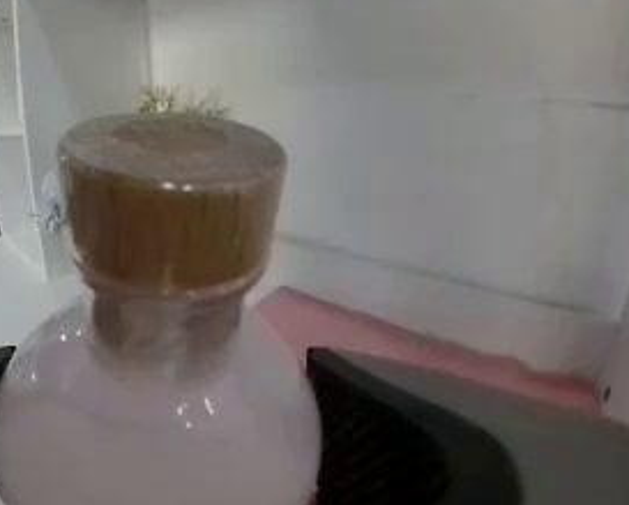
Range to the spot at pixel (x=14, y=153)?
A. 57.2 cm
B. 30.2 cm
A.

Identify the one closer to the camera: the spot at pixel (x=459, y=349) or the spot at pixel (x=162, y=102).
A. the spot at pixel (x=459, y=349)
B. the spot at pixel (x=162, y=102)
A.

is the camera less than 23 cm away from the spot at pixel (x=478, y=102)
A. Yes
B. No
B.

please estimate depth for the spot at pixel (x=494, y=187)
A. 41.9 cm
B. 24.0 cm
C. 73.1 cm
A.

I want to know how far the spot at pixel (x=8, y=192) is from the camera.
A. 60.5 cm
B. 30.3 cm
A.

